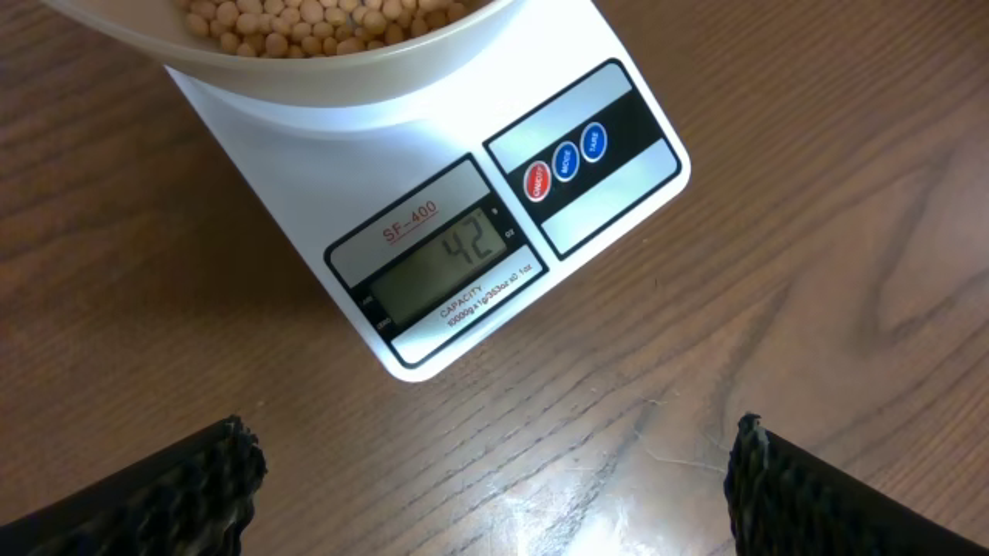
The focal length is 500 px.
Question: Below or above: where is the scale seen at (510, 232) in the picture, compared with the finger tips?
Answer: Above

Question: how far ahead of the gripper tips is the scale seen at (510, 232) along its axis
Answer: About 116 mm

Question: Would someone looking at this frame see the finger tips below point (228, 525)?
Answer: No

